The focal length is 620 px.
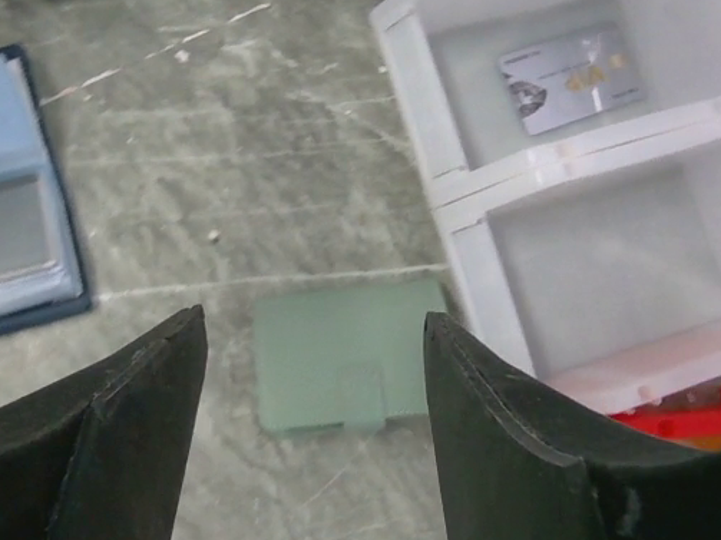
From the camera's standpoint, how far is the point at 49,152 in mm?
345

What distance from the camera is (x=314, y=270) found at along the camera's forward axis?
363 millimetres

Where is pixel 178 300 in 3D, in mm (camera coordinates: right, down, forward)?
(-104, 17, 351)

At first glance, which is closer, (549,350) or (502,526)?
(502,526)

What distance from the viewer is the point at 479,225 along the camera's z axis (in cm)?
33.0

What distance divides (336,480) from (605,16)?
335mm

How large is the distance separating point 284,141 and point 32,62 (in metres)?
0.157

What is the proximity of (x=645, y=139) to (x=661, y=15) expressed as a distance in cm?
11.4

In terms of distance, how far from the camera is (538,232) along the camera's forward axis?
1.247 feet

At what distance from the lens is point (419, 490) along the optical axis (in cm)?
35.7

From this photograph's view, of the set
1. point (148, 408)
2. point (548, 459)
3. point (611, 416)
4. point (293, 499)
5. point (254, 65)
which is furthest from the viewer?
point (254, 65)

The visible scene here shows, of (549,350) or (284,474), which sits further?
(549,350)

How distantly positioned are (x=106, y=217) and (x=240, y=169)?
8.1 centimetres

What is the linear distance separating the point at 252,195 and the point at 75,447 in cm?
29.6

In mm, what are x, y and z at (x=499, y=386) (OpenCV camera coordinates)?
(21, 18, 97)

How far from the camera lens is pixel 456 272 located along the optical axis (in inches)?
13.38

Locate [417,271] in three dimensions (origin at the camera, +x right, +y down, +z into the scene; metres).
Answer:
(0.033, 0.001, 0.371)

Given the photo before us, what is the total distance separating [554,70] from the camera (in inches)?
15.49

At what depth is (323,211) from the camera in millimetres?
367

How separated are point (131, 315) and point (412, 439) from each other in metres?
0.174

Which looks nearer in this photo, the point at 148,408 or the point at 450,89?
the point at 148,408

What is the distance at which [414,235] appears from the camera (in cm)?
37.3

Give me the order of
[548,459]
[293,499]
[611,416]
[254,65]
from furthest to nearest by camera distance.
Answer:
[254,65]
[293,499]
[611,416]
[548,459]
